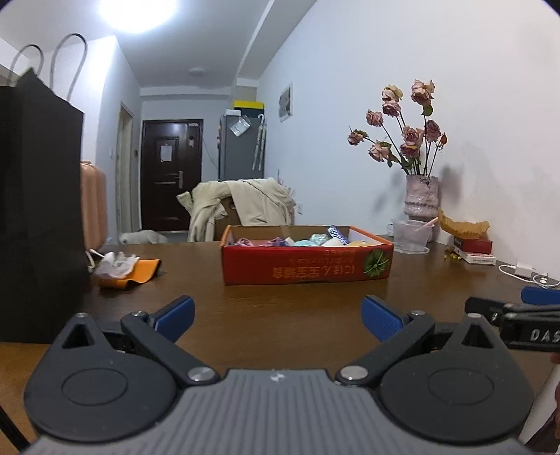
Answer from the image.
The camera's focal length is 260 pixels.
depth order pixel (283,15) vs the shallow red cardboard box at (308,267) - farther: pixel (283,15)
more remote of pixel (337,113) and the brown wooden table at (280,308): pixel (337,113)
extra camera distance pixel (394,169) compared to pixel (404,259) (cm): 46.5
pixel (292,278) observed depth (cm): 46.3
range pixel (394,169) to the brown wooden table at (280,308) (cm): 97.8
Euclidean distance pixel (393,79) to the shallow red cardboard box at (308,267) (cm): 108.4
